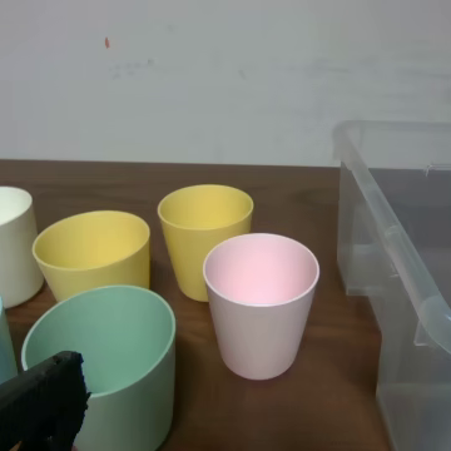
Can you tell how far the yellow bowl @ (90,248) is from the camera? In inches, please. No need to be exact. I'd estimate 13 in.
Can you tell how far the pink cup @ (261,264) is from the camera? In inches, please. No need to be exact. I'd estimate 12 in.
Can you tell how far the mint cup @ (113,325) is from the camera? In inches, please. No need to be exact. I'd estimate 10 in.
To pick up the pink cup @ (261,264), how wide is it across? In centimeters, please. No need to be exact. I'd say 6 cm.
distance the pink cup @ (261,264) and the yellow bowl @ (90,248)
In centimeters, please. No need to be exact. Best guess: 14 cm.
